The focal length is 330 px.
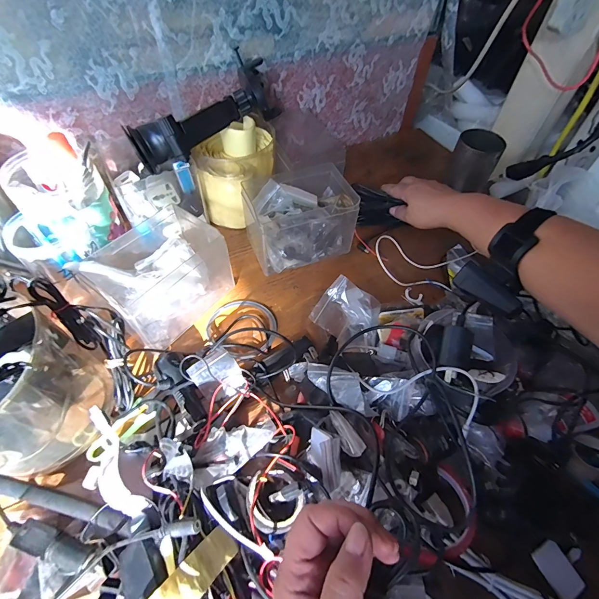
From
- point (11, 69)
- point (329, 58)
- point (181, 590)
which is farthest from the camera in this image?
point (329, 58)

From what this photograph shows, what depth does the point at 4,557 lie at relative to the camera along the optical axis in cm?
27.1

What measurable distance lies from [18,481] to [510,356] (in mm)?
477

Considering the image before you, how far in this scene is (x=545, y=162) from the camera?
498 mm

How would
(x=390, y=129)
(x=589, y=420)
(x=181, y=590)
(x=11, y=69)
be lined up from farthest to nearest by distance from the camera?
(x=390, y=129), (x=11, y=69), (x=589, y=420), (x=181, y=590)

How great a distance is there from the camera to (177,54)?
0.426 metres

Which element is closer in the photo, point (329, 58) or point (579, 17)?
point (579, 17)

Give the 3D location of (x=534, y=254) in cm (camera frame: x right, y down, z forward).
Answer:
(21.8, -4.1, 30.6)

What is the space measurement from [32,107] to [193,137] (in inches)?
7.60

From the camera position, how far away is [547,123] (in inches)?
19.80

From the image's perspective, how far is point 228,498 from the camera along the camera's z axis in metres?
0.274

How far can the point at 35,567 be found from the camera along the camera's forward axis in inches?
10.40

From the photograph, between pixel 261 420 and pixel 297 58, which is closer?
pixel 261 420

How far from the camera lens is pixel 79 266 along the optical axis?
32.8 cm

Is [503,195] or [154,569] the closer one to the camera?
[154,569]

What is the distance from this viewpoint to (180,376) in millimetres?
339

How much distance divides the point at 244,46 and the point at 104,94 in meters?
0.197

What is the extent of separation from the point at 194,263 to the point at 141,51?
0.886 feet

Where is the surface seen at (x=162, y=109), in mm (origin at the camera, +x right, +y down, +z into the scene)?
(-192, -265, 459)

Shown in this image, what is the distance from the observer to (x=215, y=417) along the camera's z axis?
0.320 metres

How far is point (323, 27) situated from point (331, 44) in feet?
0.084

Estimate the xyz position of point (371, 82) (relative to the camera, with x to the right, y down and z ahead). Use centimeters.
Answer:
(12.7, -38.6, 58.6)

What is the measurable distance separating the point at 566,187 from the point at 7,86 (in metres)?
0.698
